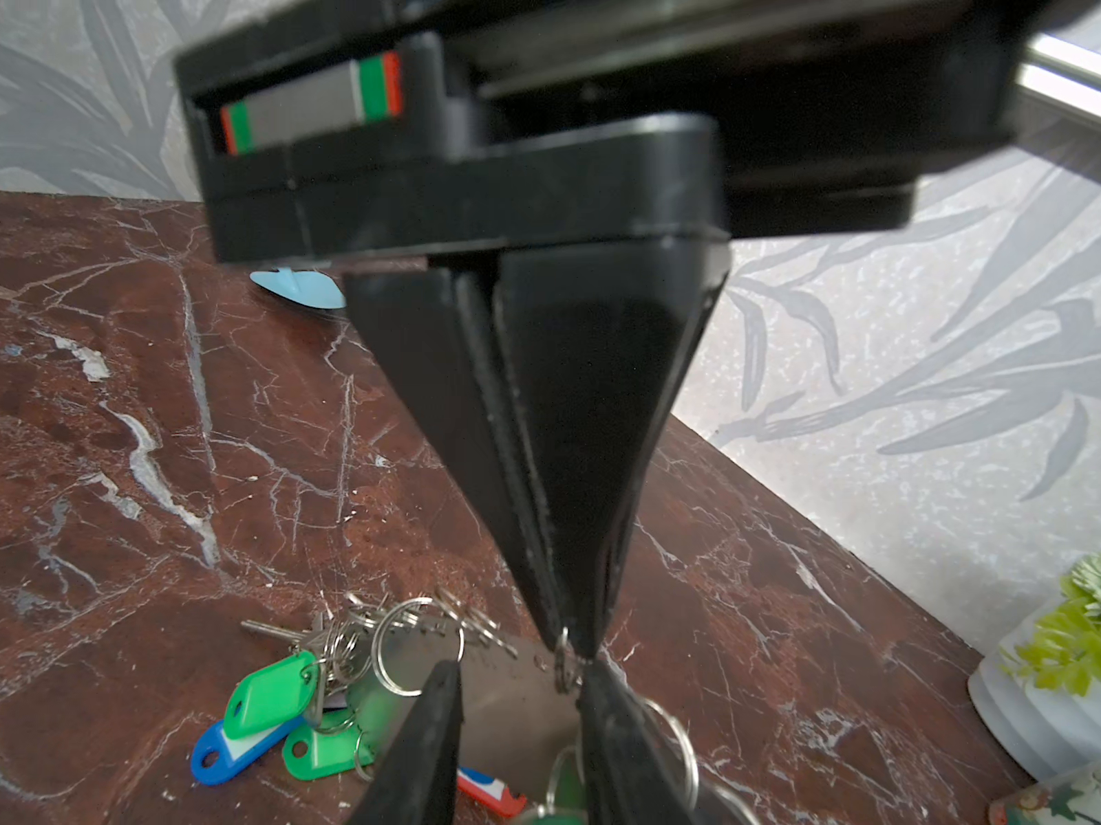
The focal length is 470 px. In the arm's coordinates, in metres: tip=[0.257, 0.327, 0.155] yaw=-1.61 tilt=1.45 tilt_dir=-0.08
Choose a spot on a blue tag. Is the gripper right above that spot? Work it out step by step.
Blue tag: at (232, 754)
Where the gripper would land: (510, 681)
Offset right in the image: about -0.064 m
Offset up in the image: about 0.030 m (measured in the arm's xy plane; from this camera angle, the point appears below the landing spot)
Image right, in the arm's axes = (cos(yaw), sin(yaw)) = (cos(-1.61), sin(-1.61)) = (-0.039, -0.999)
Image up, in the arm's axes = (-sin(yaw), cos(yaw)) = (0.999, -0.039)
Move = offset right * image right + offset up * image up = -0.064 * (-0.039, -0.999) + 0.030 * (0.999, -0.039) = (0.032, 0.063) m
New position = tip + move = (0.257, 0.327) + (0.032, 0.063) = (0.289, 0.390) m
Length of the move = sqrt(0.032^2 + 0.063^2) = 0.071 m
Lined up (within 0.02 m)? 0.071 >= 0.02, so no
